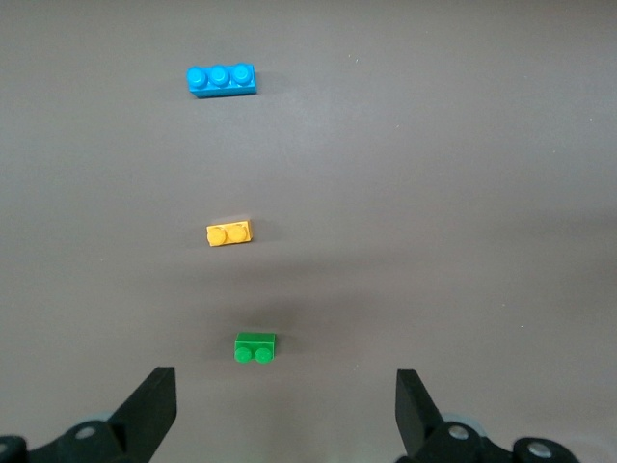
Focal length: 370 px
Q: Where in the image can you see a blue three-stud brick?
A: <223, 79>
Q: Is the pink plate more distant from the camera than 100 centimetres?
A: not in view
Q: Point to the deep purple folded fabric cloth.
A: can't see any deep purple folded fabric cloth
